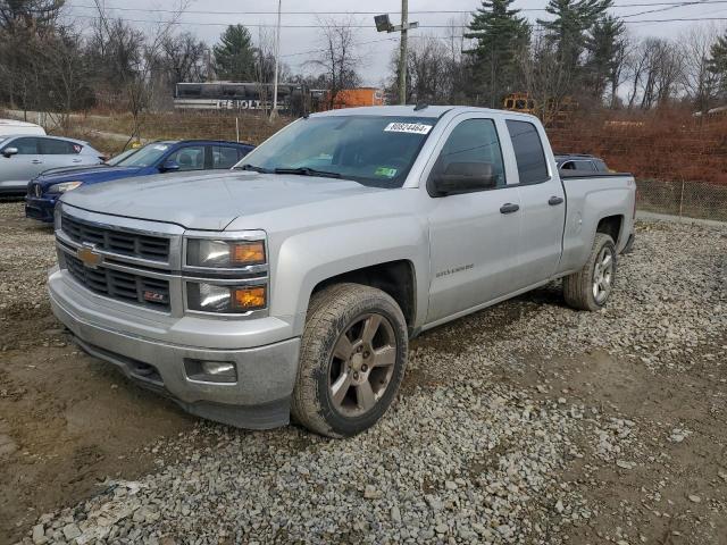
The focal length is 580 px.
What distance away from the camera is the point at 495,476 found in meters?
2.97

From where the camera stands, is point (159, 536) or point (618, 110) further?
point (618, 110)

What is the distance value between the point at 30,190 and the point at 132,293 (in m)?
8.09

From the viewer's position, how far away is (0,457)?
2932mm

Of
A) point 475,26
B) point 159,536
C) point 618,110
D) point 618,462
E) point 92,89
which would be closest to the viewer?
point 159,536

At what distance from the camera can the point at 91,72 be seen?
90.6 ft

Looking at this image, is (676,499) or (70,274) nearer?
(676,499)

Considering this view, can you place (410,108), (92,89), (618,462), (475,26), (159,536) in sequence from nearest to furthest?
1. (159,536)
2. (618,462)
3. (410,108)
4. (92,89)
5. (475,26)

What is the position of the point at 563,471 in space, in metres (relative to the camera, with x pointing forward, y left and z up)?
(3.05, -1.06, -1.05)

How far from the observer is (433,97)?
44281 millimetres

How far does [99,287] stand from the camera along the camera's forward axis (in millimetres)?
3023

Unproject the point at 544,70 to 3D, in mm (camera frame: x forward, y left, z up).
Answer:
(27797, -8702, 9684)

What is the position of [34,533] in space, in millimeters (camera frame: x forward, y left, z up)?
(2422, 1376, -1091)

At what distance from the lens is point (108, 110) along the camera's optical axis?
3209cm

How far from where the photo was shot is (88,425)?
3258 millimetres

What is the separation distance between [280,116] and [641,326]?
30.6 meters

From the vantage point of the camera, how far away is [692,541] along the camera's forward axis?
8.44ft

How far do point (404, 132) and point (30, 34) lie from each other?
37.2 metres

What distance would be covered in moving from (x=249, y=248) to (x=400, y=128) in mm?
1780

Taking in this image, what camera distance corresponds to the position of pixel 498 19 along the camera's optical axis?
45219mm

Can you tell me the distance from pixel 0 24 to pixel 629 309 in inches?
1834

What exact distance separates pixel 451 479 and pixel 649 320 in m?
3.71

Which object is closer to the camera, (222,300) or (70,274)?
(222,300)
